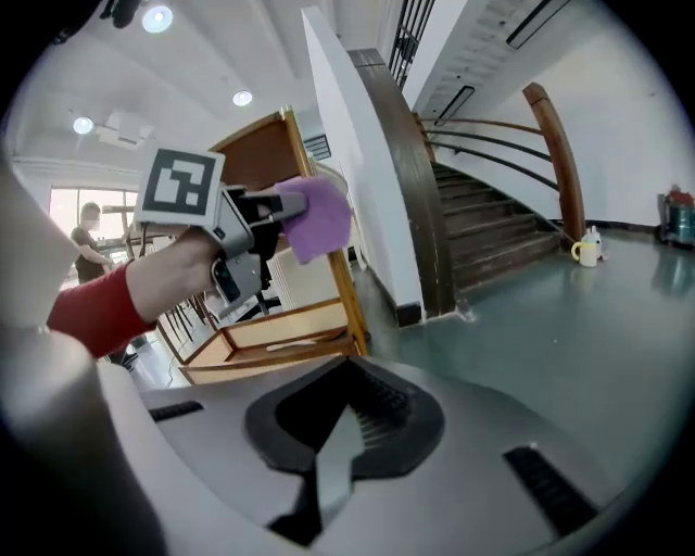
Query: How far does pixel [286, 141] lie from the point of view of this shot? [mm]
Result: 297
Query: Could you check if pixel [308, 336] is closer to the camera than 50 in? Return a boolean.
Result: true
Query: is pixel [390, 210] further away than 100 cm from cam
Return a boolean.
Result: false
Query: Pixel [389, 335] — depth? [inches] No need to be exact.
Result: 24
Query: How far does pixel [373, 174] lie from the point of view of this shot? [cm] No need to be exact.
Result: 51
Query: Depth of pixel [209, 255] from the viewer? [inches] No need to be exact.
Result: 5
